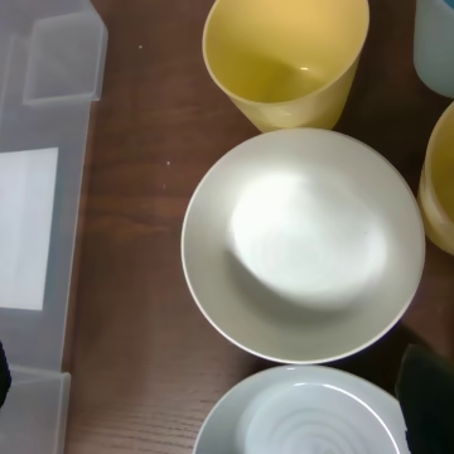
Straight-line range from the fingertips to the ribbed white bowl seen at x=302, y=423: 16.5 cm.
